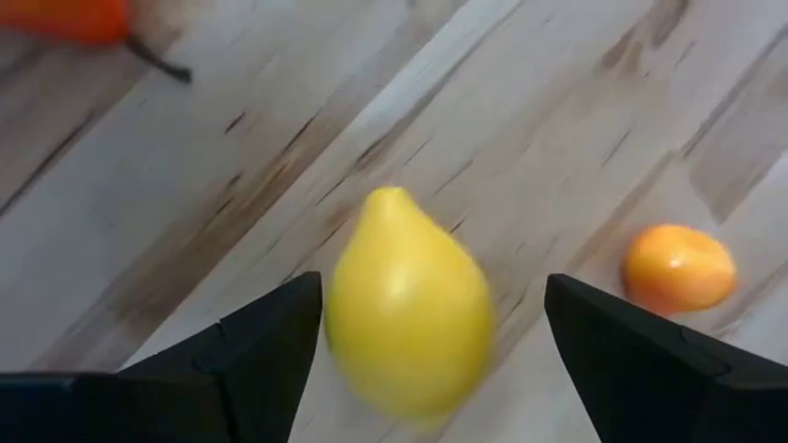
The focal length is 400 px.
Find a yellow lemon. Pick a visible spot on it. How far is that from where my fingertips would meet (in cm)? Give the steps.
Where the fingertips would meet: pixel (433, 294), depth ≈ 11.0 cm
Yellow lemon: pixel (409, 302), depth ≈ 8.9 cm
Forward = object depth − fingertip depth = 8.9 − 11.0 = -2.1 cm
Right of the fingertips ≈ -0.7 cm
Down from the fingertips ≈ -0.2 cm
Total distance = √(forward² + right² + down²) = √((-2.1)² + (-0.7)² + (-0.2)²) = 2.2 cm
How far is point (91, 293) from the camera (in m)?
0.103
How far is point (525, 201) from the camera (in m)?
0.132
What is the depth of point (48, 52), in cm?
9.1
